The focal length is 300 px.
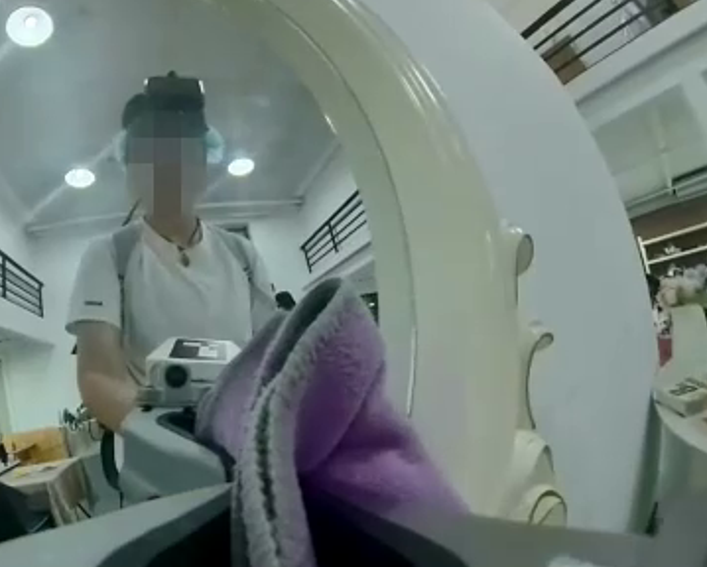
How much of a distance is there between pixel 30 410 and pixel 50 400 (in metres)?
0.459

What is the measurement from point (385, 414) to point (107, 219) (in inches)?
269.41

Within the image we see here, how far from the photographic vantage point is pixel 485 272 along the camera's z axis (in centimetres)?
15.9

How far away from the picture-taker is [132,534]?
0.044 m

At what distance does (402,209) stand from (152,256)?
0.507 meters

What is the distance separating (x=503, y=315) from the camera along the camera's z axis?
0.157m

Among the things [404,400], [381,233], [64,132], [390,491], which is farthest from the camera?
[64,132]

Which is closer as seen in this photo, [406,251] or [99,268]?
[406,251]

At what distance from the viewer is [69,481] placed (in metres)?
1.168

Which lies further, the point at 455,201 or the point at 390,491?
the point at 455,201

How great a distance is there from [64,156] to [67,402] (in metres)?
4.335

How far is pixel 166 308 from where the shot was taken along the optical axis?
1.548 feet

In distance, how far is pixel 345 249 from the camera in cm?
591.9

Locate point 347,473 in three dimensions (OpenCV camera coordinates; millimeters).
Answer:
(1, 69, 97)

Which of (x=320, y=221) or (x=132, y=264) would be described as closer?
(x=132, y=264)

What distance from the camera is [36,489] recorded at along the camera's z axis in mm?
851

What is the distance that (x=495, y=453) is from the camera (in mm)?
131

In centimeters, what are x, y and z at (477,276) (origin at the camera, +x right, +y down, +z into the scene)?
(6.3, -0.5, 15.6)

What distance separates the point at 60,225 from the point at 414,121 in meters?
7.001

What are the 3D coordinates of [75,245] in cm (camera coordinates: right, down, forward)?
(-520.5, -102.5, 419.3)

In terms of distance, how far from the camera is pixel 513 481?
0.139 metres

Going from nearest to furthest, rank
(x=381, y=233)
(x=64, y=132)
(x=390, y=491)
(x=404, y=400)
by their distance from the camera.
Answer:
(x=390, y=491)
(x=404, y=400)
(x=381, y=233)
(x=64, y=132)

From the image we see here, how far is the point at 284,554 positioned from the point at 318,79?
26.2 cm
